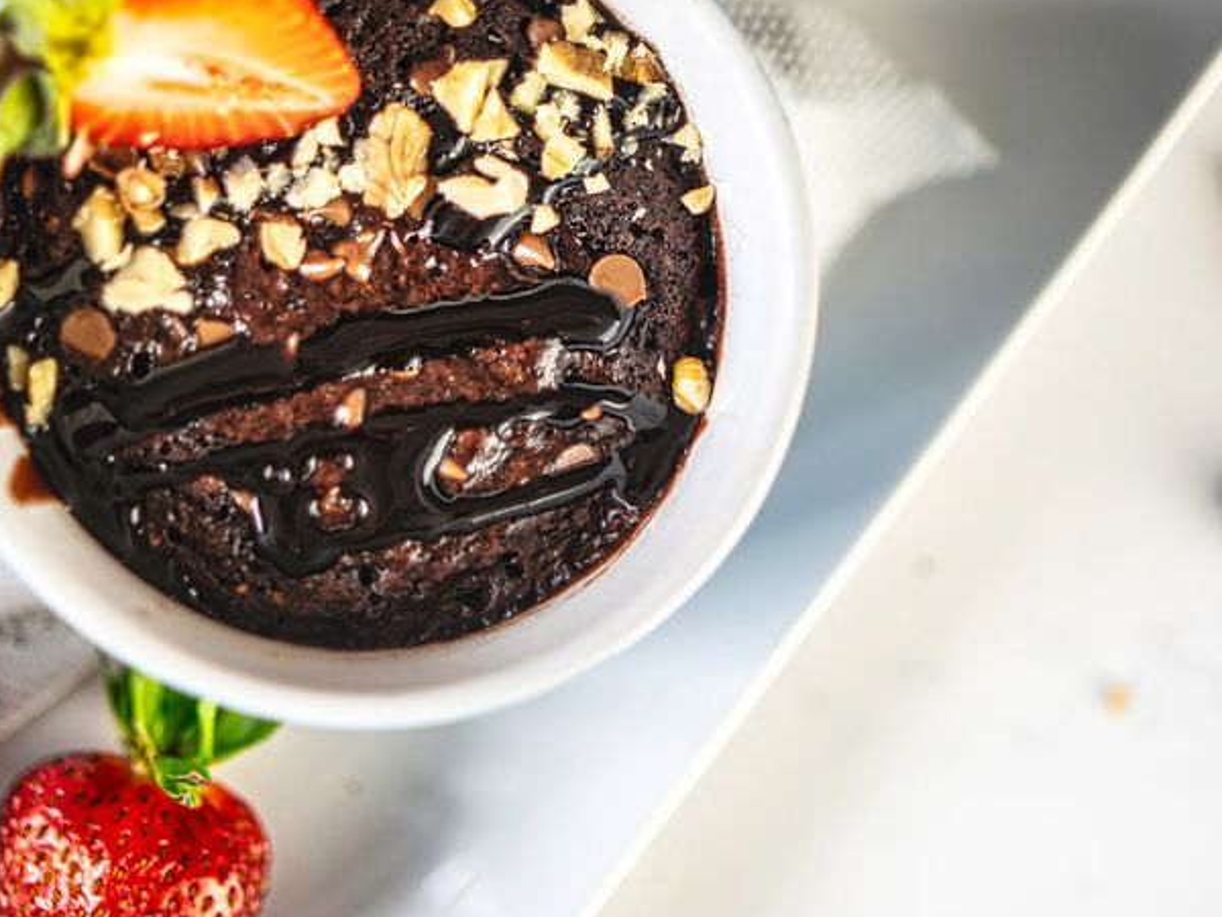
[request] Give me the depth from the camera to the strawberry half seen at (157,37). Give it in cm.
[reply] It's 29.7 centimeters away.
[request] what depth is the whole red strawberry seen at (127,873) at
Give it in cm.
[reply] The depth is 33.1 centimeters.
